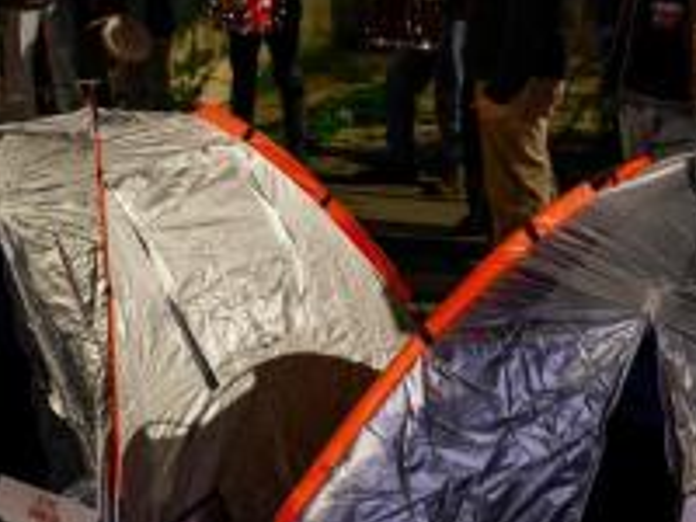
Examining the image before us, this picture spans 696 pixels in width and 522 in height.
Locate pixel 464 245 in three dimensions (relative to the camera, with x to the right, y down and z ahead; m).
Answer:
(0.54, -0.08, 6.88)

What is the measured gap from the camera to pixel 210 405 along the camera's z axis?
347 centimetres

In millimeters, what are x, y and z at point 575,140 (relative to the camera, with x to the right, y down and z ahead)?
(1382, -737, 8924)

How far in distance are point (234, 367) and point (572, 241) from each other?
90cm

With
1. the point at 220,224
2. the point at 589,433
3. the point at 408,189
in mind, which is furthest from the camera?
the point at 408,189

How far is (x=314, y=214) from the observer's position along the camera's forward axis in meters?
4.09

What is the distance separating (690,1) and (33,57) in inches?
166

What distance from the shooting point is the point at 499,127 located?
17.3ft

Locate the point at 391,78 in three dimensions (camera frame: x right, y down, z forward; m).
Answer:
(0.24, -1.03, 8.13)

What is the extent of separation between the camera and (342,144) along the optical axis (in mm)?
9429

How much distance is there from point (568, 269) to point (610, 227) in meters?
0.14

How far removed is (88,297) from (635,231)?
4.13 feet

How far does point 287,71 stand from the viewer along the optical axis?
790cm

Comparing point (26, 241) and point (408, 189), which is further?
point (408, 189)

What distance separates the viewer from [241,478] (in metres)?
3.53

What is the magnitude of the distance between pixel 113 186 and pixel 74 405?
1.89ft

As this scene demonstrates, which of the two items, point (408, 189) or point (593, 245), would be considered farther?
point (408, 189)

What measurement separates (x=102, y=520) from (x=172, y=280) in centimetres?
62

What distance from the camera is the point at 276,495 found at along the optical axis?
3596mm

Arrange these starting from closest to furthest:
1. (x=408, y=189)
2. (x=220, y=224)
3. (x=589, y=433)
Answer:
(x=589, y=433)
(x=220, y=224)
(x=408, y=189)

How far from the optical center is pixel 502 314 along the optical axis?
3.15 m

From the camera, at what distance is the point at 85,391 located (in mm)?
3332
